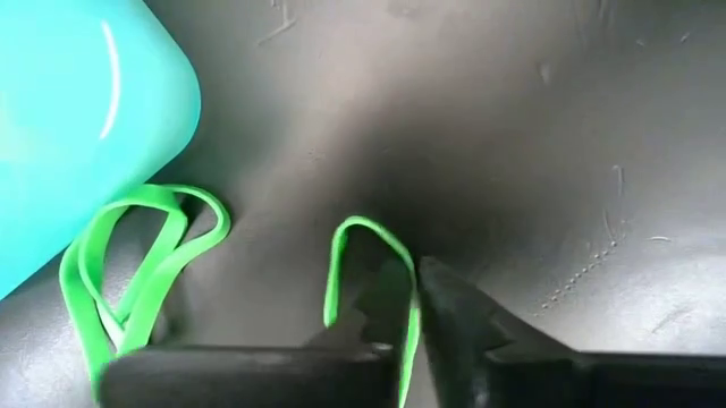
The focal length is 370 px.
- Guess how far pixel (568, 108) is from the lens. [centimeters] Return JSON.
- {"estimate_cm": 9.9}
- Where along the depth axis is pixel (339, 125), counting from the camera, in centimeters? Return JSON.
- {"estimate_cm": 10.3}
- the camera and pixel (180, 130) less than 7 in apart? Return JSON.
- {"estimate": true}
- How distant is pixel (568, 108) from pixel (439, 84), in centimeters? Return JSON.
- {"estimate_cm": 3.6}
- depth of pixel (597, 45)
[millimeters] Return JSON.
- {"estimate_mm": 96}
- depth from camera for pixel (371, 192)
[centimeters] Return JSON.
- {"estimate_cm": 10.6}
